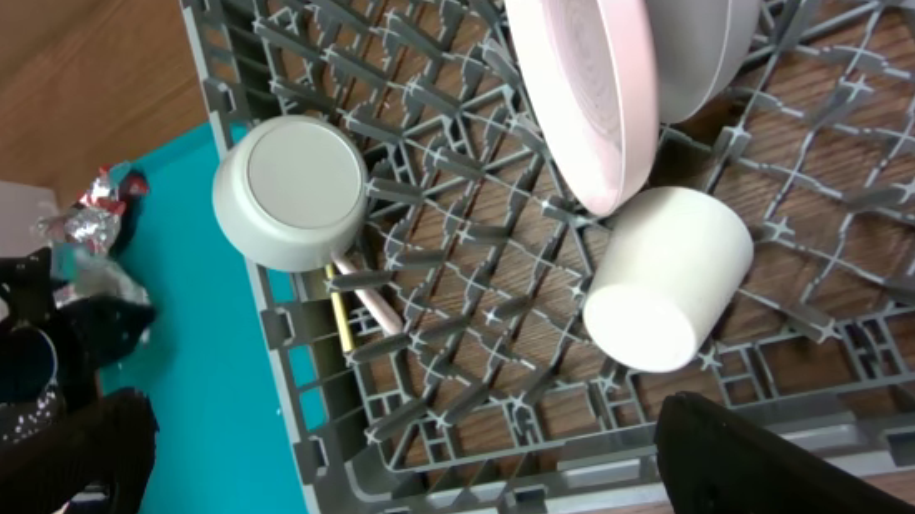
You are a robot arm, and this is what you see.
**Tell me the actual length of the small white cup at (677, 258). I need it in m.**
I'd put the small white cup at (677, 258) at 0.101 meters.

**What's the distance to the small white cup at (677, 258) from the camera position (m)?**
0.271 meters.

